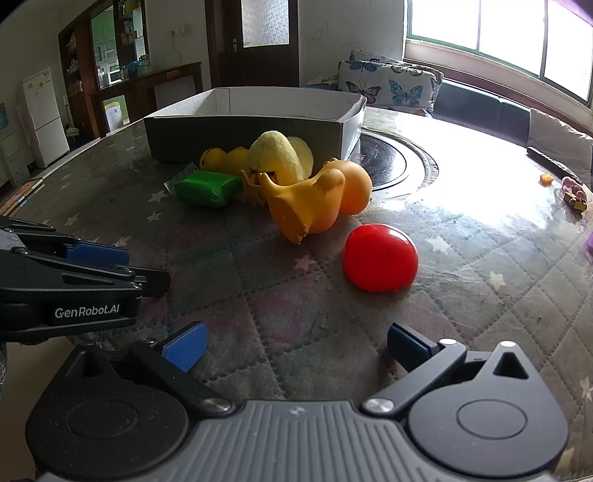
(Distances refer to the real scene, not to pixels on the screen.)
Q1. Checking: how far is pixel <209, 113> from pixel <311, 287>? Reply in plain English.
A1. The distance is about 0.437 meters.

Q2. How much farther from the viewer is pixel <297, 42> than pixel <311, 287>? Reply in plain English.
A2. 1.598 meters.

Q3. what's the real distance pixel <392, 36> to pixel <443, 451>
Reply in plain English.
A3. Looks like 2.197 meters.

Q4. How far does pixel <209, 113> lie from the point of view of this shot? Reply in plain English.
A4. About 0.476 meters from the camera.

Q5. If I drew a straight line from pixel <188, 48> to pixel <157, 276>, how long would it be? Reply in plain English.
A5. Around 2.830 meters.

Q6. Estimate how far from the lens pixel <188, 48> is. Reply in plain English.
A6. Close to 2.059 meters.

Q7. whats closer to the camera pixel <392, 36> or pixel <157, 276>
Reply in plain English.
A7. Pixel <157, 276>, it seems.

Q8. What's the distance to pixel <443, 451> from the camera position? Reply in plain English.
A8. 0.035 meters, roughly.

